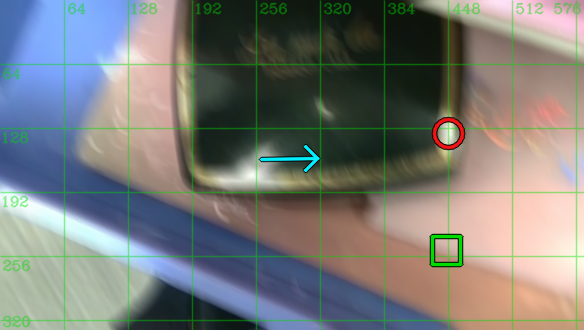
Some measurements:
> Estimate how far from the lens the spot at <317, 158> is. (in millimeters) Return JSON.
{"estimate_mm": 144}
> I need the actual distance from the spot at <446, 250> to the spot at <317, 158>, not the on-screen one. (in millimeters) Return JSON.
{"estimate_mm": 46}
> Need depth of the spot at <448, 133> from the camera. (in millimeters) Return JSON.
{"estimate_mm": 143}
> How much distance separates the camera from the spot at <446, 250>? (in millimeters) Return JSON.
{"estimate_mm": 157}
